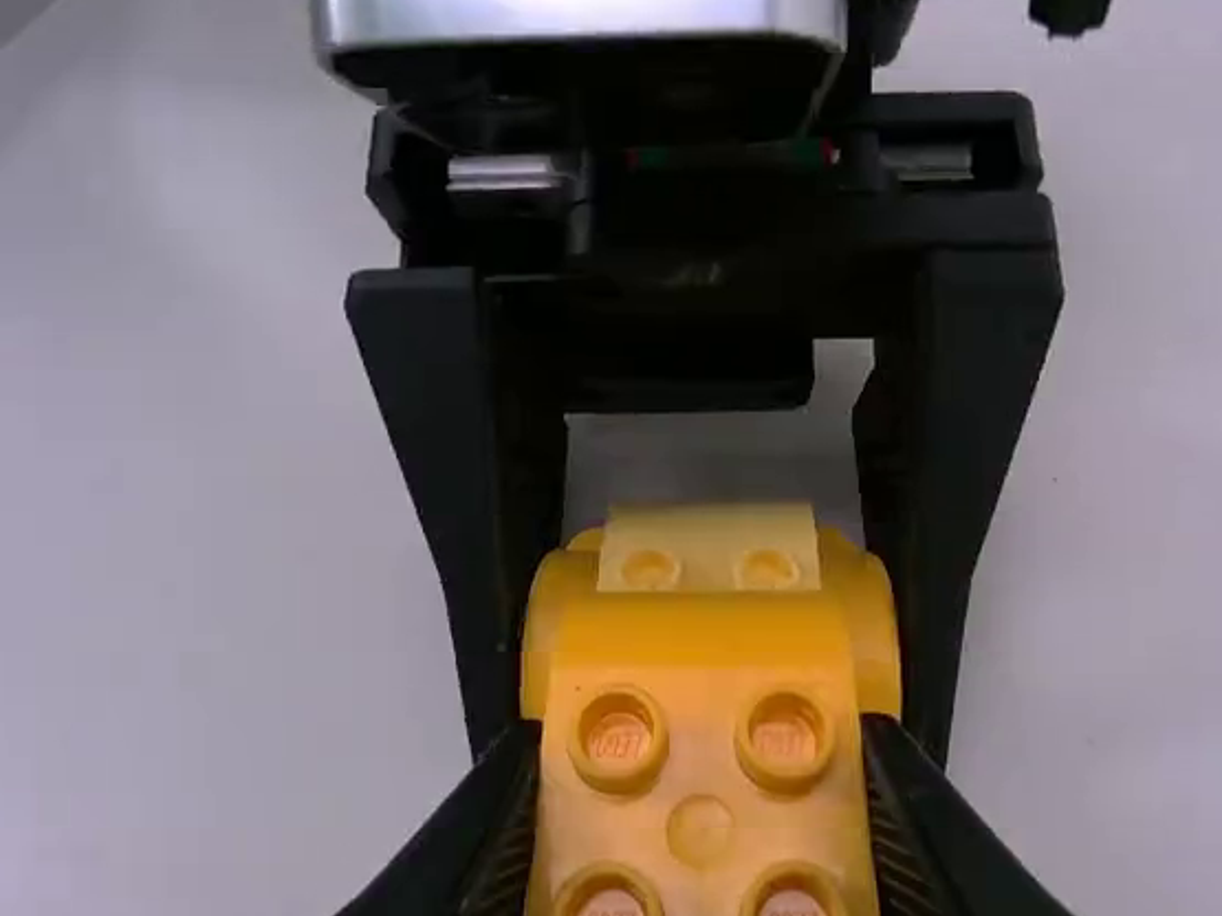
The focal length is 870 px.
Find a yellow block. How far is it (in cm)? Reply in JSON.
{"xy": [712, 644], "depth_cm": 9.5}
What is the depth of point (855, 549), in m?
0.123
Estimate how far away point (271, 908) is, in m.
0.133
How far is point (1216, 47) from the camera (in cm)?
30.0
